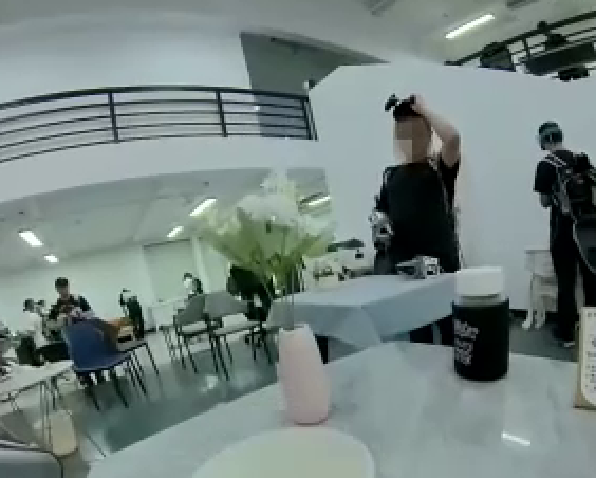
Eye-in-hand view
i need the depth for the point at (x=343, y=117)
Approx. 471.5 cm.
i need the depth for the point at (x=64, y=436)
Approx. 152.4 cm.
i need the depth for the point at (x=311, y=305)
Approx. 140.0 cm.
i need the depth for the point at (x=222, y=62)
Approx. 480.2 cm.
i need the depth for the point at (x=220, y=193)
Approx. 509.5 cm.
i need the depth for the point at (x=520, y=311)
Approx. 285.8 cm.
